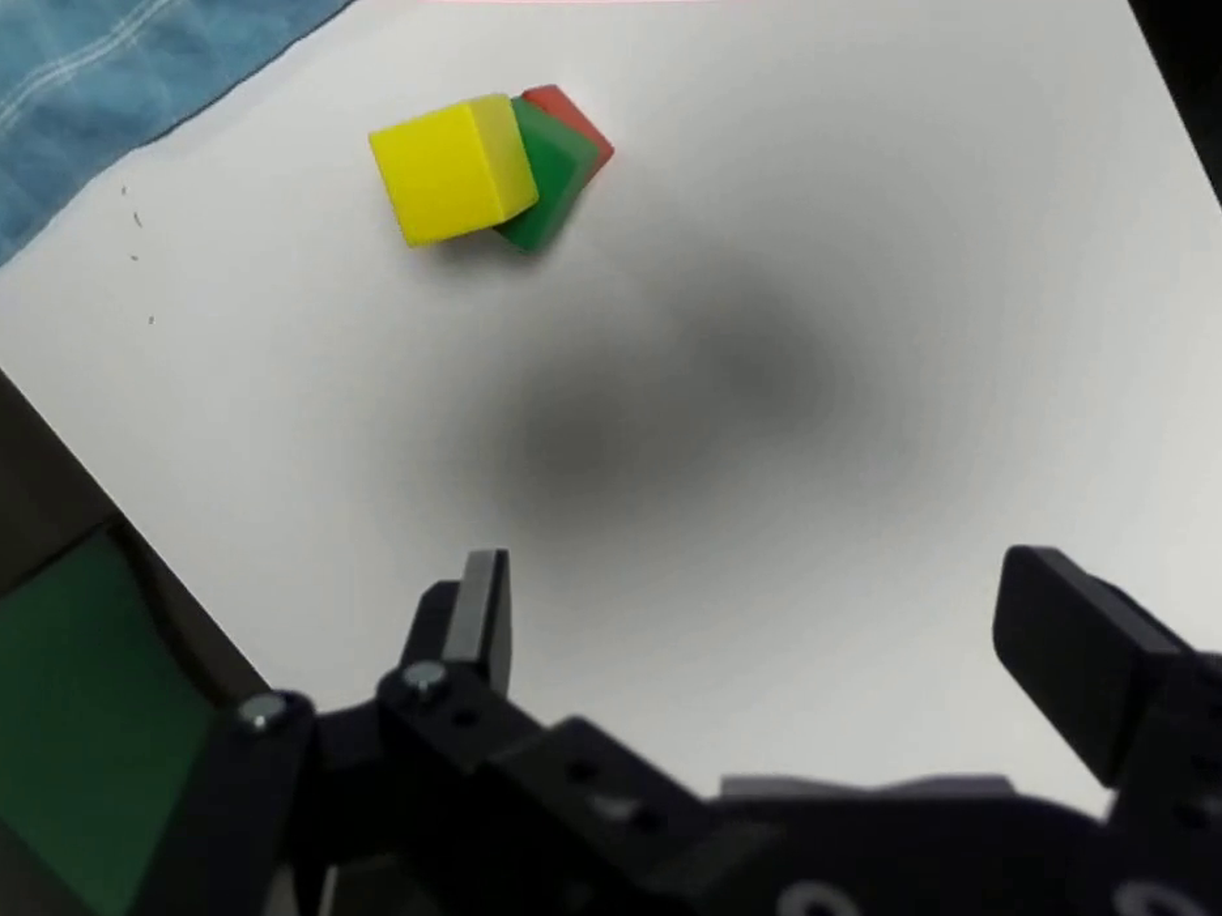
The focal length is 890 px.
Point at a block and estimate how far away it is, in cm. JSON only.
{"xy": [454, 165], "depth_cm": 36.8}
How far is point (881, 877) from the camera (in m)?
0.078
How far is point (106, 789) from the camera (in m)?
1.022
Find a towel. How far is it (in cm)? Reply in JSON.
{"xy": [5, 93], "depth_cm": 57.1}
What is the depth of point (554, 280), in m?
0.539
